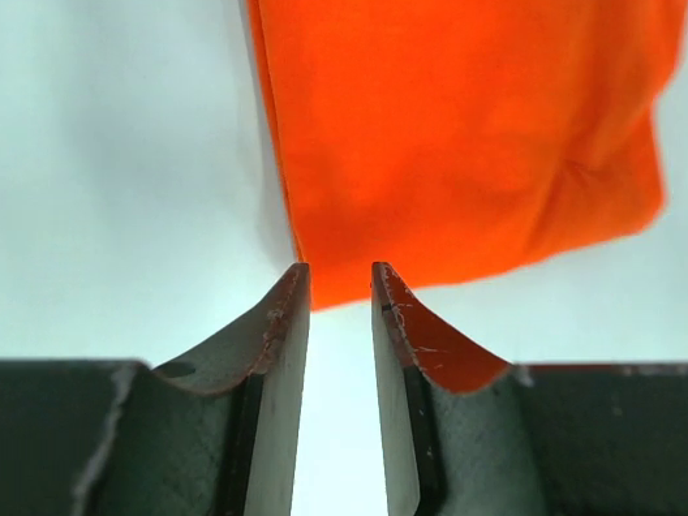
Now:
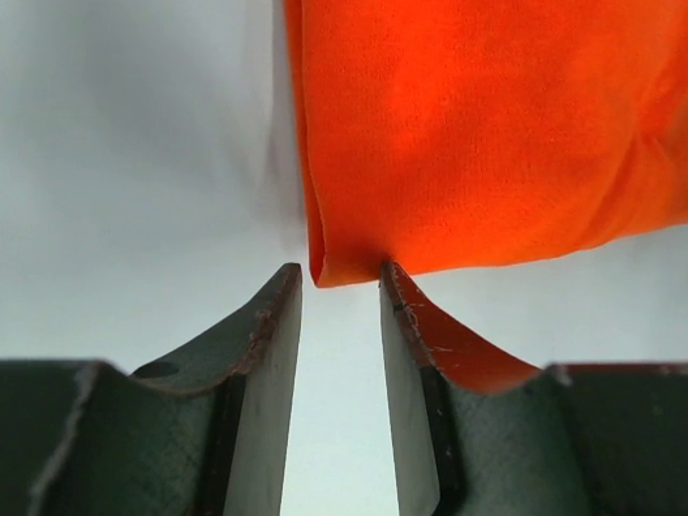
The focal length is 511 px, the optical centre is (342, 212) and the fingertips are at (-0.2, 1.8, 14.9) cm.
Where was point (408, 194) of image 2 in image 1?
[373, 235]
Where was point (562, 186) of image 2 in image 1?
[495, 216]
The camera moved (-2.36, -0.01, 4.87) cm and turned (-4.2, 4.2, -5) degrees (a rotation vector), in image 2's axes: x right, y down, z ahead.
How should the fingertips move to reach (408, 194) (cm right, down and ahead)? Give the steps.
In image 1: (373, 235)
Lens distortion: small
Corrected for the turn = (373, 235) rotated by (4.2, -4.2, 5) degrees = (335, 199)
Parallax in x = 335 - 408 = -73 px
Pixels from centre = 335 - 342 = -7 px
Depth = (focal length * move right - pixels from centre * move ahead) / parallax = (511 * (-2.36) - (-7) * 4.87) / (-73) = (-1205.96 - (-34.09)) / (-73) = -1171.87 / (-73) = 16.1 cm
Right of the camera = (x - centre x) * depth / focal length = (408 - 342) * 16.1 / 511 = 2.1 cm
Down from the camera = (y - centre y) * depth / focal length = (194 - 212) * 16.1 / 511 = -0.6 cm
Offset = (right, down, depth) - fingertips = (2.1, -0.6, 16.1) - (-0.2, 1.8, 14.9) = (2.3, -2.4, 1.2) cm
Between the fingers? no
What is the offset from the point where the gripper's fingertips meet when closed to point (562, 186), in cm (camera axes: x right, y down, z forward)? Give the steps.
In image 1: (495, 216)
Lens distortion: small
Corrected for the turn = (495, 216) rotated by (4.2, -4.2, 5) degrees = (456, 190)
Parallax in x = 456 - 562 = -106 px
Pixels from centre = 456 - 342 = 114 px
Depth = (focal length * move right - pixels from centre * move ahead) / parallax = (511 * (-2.36) - 114 * 4.87) / (-106) = (-1205.96 - 555.18) / (-106) = -1761.14 / (-106) = 16.6 cm
Right of the camera = (x - centre x) * depth / focal length = (562 - 342) * 16.6 / 511 = 7.1 cm
Down from the camera = (y - centre y) * depth / focal length = (186 - 212) * 16.6 / 511 = -0.8 cm
Offset = (right, down, depth) - fingertips = (7.1, -0.8, 16.6) - (-0.2, 1.8, 14.9) = (7.3, -2.6, 1.7) cm
Between the fingers? no
